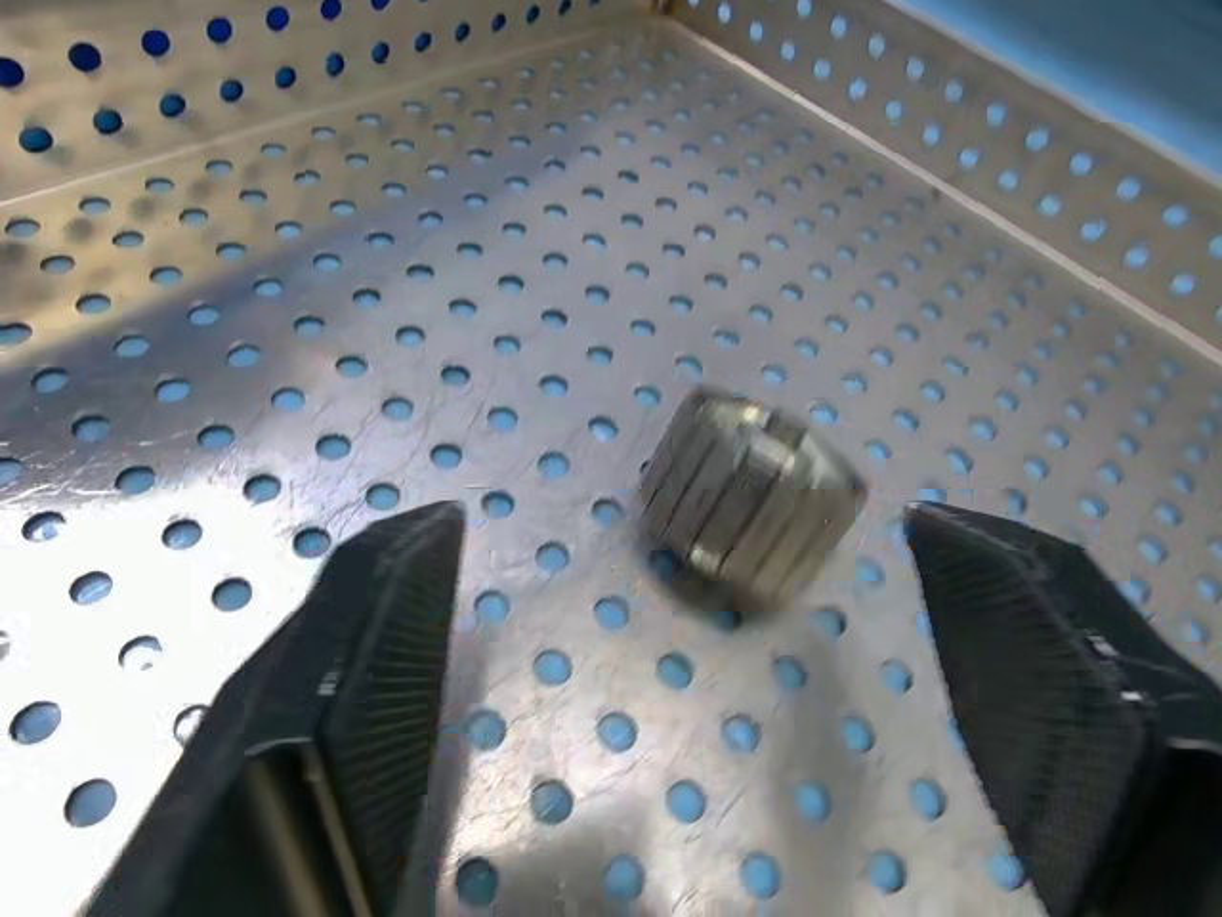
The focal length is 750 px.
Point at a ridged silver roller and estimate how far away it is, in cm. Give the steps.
Position in the image: (749, 495)
Edge pixels: (661, 443), (833, 547)
Size in pixels = √((833 - 661)² + (547 - 443)²) = 201 px
Physical size ≈ 3.5 cm
Distance = focal length × physical size / size in pixels = 750 × 3.5 / 201 = 13.1 cm
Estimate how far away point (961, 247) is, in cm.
22.8
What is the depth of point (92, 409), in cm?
13.7
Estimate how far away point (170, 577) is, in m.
0.12
